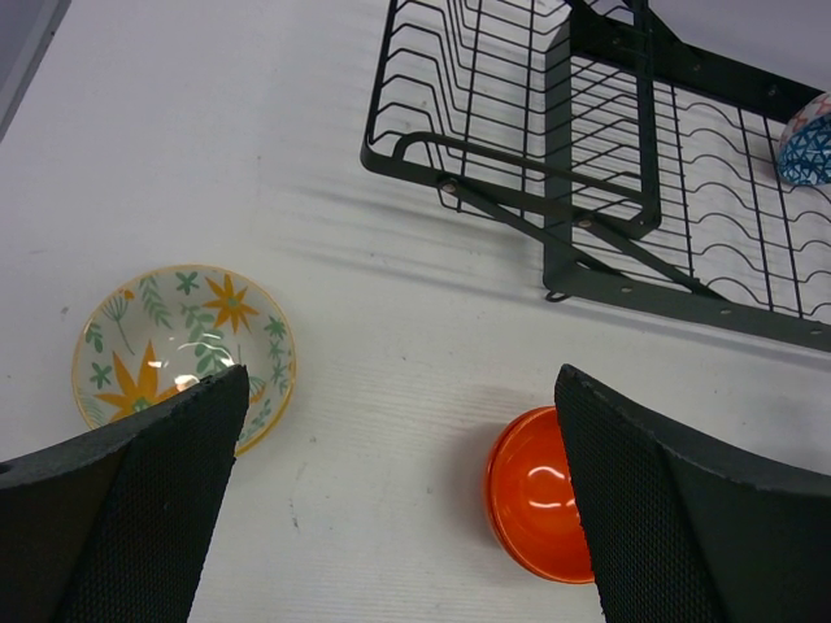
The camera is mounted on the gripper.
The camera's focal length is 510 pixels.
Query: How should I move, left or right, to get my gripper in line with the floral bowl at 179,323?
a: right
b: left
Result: b
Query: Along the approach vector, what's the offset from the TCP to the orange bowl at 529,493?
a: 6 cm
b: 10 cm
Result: a
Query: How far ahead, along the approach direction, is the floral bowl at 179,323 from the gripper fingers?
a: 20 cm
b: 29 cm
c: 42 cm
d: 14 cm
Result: d
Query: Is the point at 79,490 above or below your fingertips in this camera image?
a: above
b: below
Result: b
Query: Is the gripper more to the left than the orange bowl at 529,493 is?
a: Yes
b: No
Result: a
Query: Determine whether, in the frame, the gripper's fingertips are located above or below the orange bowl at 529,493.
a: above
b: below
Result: a
